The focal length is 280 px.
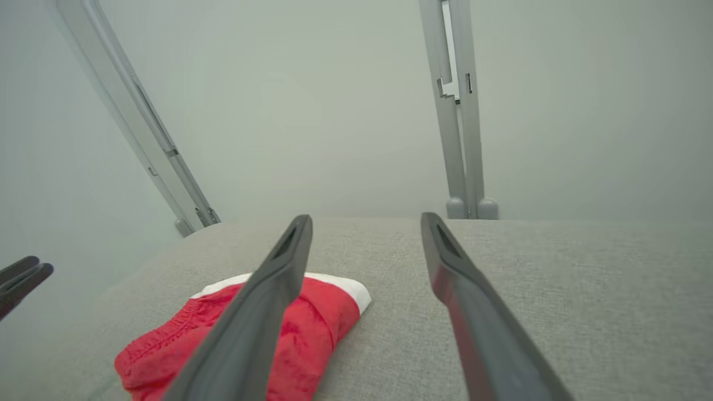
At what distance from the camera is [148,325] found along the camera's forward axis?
0.32m

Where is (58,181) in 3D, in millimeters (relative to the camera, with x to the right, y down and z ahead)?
(-901, -54, 797)

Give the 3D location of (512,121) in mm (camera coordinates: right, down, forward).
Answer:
(290, -144, 497)

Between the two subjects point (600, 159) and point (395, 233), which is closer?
point (395, 233)

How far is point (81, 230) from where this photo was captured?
837 mm

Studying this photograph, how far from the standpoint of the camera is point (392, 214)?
2.439 feet

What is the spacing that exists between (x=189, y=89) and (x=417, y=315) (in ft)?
3.15

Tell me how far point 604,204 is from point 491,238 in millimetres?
365

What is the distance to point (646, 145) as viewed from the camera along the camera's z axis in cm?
41.9

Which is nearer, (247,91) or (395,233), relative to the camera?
(395,233)

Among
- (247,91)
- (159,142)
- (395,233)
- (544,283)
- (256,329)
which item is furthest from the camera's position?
(159,142)

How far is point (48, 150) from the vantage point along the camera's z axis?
779 mm

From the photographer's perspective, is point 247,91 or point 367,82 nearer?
point 367,82

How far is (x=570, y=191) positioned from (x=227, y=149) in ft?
3.09

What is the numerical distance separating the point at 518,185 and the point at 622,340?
430mm

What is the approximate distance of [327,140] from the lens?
2.357 ft

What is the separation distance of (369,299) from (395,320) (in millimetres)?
31

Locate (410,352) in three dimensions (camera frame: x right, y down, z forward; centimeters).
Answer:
(4.1, 11.3, 20.0)

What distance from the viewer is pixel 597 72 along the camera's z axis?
40.4 cm

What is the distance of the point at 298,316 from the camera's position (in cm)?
20.5

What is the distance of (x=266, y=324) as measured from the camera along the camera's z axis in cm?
7.0

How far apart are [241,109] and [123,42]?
0.52m

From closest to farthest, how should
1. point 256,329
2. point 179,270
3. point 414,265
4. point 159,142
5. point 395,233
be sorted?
point 256,329
point 414,265
point 395,233
point 179,270
point 159,142
